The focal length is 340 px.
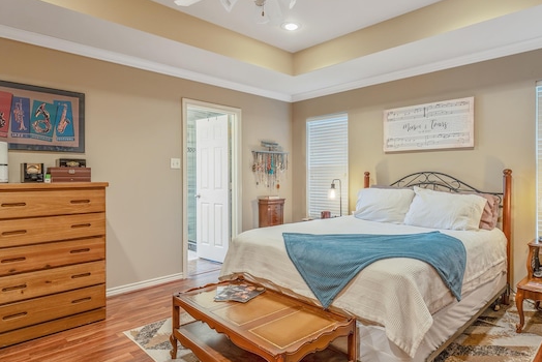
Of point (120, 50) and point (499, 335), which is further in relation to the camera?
point (120, 50)

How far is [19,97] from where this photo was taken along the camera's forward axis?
10.0 ft

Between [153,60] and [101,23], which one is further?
[153,60]

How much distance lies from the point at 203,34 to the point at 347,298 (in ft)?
9.10

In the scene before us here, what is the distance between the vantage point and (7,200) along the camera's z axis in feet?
8.49

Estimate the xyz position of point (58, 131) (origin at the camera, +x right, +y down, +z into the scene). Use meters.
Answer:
(-1.93, -0.44, 3.24)

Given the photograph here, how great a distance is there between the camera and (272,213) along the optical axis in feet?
16.1

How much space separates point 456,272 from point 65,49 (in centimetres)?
374

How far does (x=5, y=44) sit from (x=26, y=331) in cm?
231

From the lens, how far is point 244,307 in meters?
2.12

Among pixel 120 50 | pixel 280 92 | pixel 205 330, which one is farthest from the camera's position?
pixel 280 92

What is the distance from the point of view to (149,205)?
386 centimetres

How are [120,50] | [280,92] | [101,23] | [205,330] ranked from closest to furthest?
[205,330]
[101,23]
[120,50]
[280,92]

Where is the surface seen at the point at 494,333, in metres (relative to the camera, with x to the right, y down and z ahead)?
(1.72, 1.17, 2.52)

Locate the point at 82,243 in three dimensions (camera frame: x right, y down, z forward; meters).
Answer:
(-1.56, 0.52, 2.92)

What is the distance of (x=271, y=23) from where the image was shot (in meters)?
3.37

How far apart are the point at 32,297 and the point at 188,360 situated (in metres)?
1.34

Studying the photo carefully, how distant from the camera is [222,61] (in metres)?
3.75

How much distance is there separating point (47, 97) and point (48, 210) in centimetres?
109

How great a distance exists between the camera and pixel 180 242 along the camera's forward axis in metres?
4.11

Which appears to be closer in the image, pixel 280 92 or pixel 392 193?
pixel 392 193

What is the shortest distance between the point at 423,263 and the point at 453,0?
229 cm

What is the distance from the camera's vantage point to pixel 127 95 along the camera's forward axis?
12.1 ft
